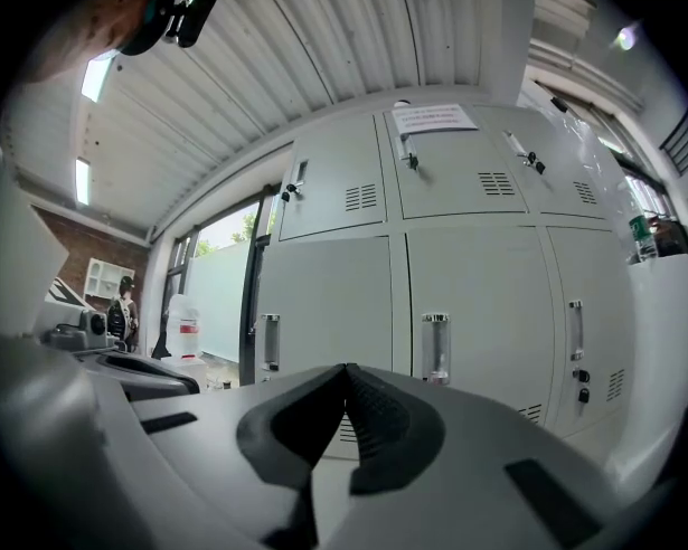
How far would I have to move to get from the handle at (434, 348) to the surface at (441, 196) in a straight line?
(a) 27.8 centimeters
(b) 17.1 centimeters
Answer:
a
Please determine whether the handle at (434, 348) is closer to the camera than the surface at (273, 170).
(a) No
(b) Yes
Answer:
b
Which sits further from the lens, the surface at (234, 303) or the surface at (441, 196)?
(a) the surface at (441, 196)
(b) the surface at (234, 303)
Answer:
b
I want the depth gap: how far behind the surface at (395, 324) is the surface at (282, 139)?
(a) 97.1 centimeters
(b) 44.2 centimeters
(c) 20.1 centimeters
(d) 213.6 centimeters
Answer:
a
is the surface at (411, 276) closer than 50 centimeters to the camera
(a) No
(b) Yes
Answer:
b
